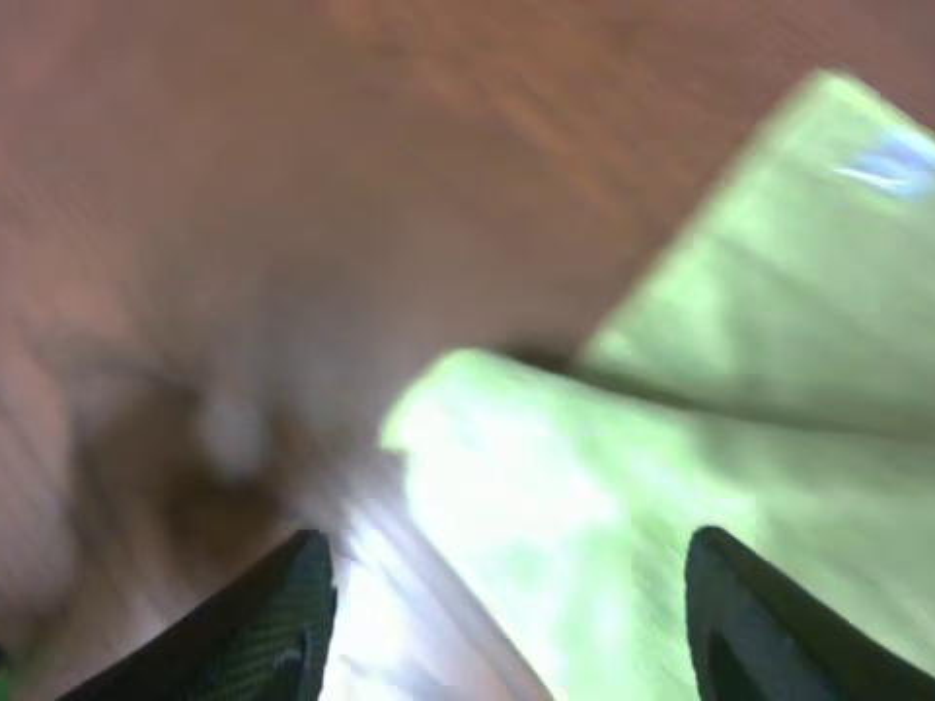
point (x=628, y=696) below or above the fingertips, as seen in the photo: Below
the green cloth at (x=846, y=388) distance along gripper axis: 14.6 cm
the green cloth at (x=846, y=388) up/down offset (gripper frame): Down 4.5 cm
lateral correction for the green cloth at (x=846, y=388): Right
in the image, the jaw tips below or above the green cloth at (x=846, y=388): Below
